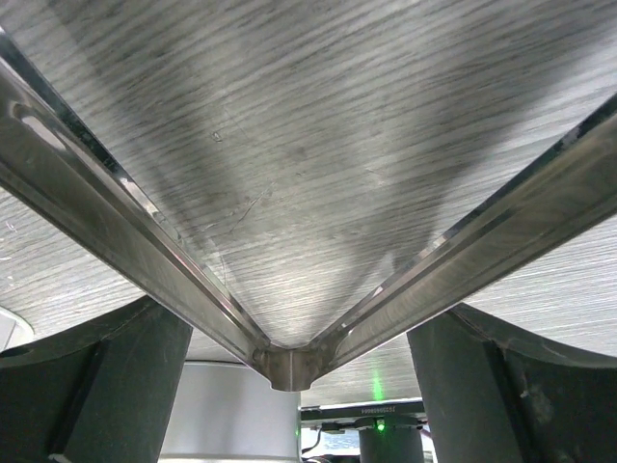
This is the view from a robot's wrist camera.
Prompt: is the surface at (135,165) further away than 2 inches from cam
Reply YES or NO.
Response: YES

Prompt: Relative to the camera, is the surface at (220,227) nearer than the surface at (115,47)? Reply YES or NO.
Response: NO

Prompt: Depth reading at the surface at (442,179)?
Response: 3.9 inches

Prompt: For the log: distance between the surface at (442,179) and the surface at (135,165)?
Response: 3.1 inches

